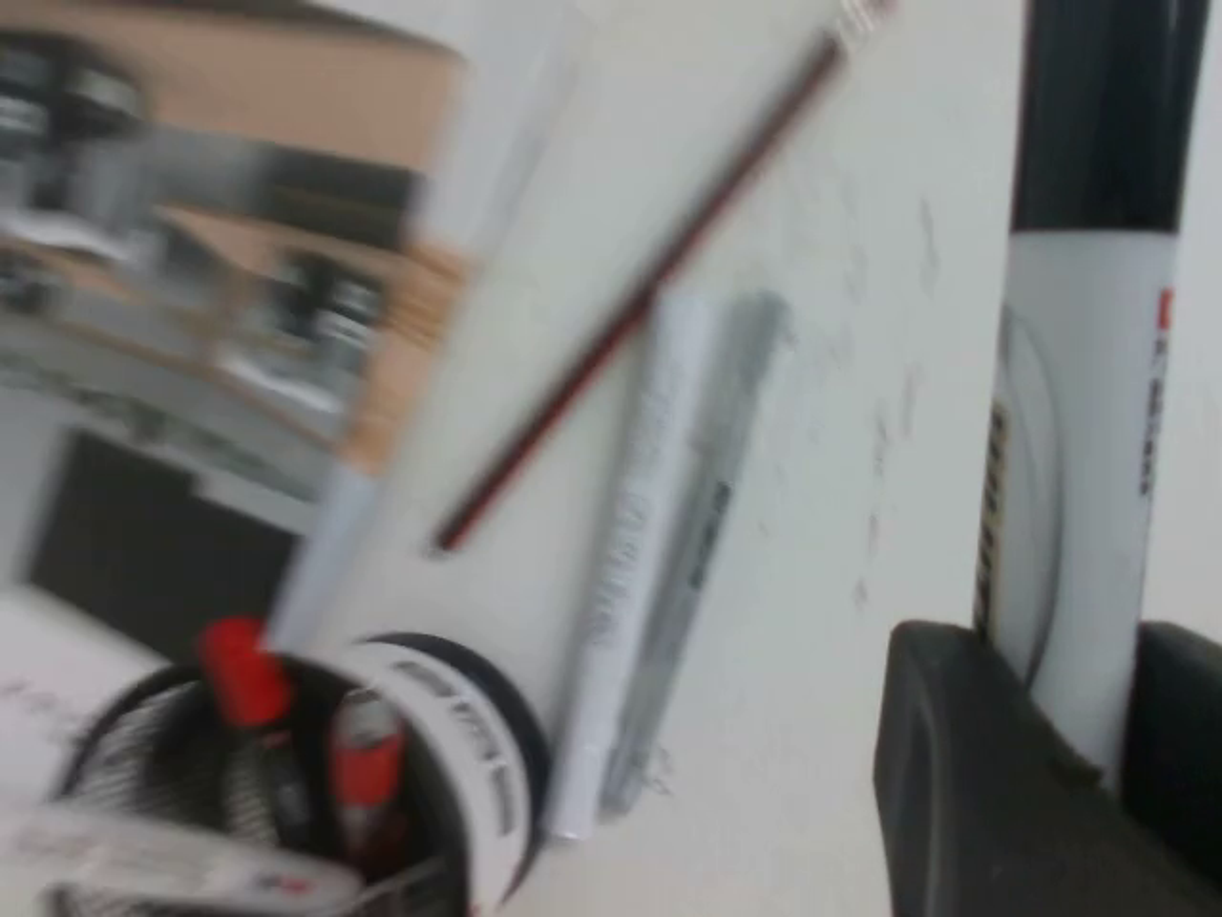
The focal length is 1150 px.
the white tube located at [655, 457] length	5.9 inches
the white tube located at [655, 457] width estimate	0.6 inches
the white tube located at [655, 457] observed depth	12.4 inches
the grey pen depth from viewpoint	12.4 inches
